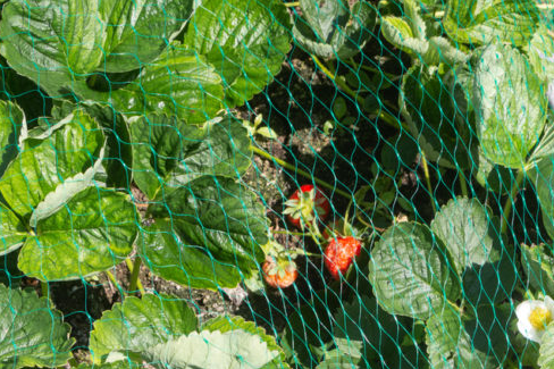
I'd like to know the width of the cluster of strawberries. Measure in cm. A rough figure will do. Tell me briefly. Looks like 7 cm.
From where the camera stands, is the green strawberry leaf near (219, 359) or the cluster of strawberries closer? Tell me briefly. It's the green strawberry leaf.
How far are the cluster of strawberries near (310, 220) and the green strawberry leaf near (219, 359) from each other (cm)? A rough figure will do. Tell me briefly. Roughly 24 cm.
